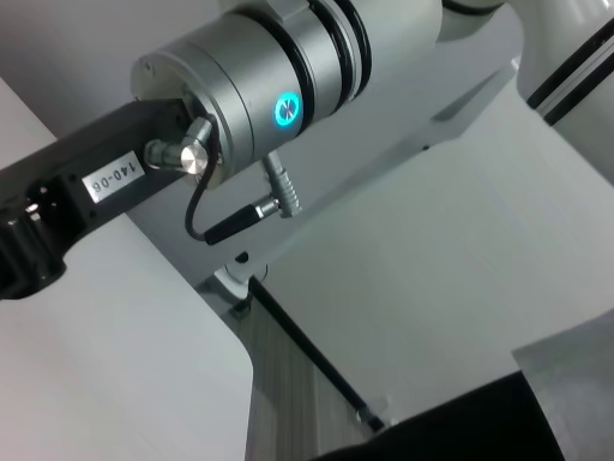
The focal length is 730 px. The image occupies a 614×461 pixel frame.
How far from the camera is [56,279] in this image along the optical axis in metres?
0.202

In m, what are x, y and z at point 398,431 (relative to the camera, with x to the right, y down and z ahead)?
(0.168, 0.370, 1.356)

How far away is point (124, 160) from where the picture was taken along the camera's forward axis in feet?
0.753

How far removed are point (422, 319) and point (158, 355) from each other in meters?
2.291

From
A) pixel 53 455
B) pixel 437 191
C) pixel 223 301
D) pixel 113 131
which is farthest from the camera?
pixel 437 191

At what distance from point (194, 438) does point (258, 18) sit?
1.074 feet

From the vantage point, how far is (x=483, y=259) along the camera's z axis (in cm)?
262.0

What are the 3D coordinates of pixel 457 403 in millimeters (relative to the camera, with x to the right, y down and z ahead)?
(268, 310, 1321)

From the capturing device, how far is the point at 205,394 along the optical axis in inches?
21.66

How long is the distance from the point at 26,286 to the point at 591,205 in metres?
2.555

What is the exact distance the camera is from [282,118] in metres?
0.265

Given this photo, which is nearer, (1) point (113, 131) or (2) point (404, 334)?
(1) point (113, 131)

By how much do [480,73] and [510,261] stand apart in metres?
2.081

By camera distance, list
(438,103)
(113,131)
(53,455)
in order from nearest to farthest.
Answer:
(113,131) → (53,455) → (438,103)

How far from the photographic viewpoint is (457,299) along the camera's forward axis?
2697 millimetres

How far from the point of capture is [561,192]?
250.2 cm

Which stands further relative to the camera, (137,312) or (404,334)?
(404,334)

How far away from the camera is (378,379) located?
2.869 m

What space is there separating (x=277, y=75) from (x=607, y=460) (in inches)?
41.22

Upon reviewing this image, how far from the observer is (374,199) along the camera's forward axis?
98.18 inches

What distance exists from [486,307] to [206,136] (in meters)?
2.591

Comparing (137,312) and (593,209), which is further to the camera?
(593,209)

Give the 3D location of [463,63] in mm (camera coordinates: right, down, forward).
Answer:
(131, -141, 627)
